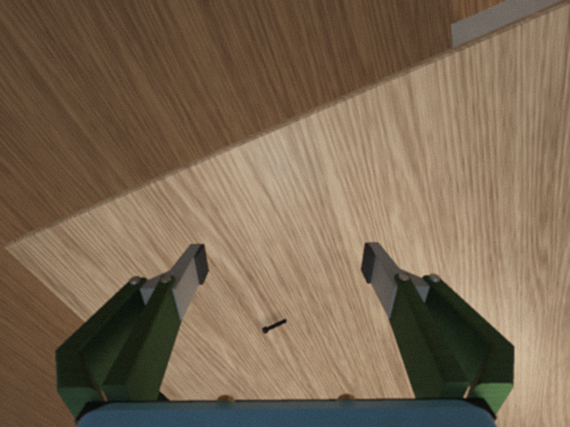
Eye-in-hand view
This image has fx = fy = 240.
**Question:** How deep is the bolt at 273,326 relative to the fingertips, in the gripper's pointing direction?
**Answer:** 6.9 centimetres

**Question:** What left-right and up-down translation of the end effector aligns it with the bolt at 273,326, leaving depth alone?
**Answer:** left 1.2 centimetres / down 14.4 centimetres

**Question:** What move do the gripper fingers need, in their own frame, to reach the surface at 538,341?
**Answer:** right 31.4 centimetres / down 17.9 centimetres / forward 7.4 centimetres

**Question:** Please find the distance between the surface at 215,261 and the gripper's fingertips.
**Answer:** 11.7 centimetres

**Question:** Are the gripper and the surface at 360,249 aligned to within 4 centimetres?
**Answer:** no

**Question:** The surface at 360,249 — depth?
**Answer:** 24.1 centimetres

